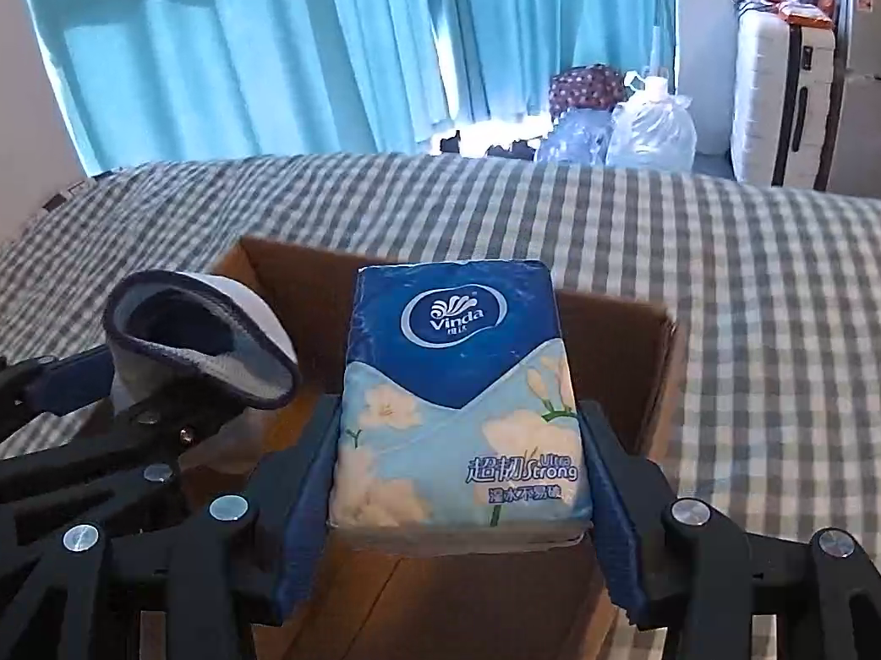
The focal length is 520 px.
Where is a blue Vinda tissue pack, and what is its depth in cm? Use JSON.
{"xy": [462, 441], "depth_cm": 9.9}
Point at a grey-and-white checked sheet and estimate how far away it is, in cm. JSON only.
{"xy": [838, 315], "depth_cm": 25.9}
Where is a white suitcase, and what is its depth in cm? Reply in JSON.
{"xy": [786, 64], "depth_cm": 120.4}
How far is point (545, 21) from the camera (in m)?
1.89
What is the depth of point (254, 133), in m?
1.08
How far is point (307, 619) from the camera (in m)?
0.20
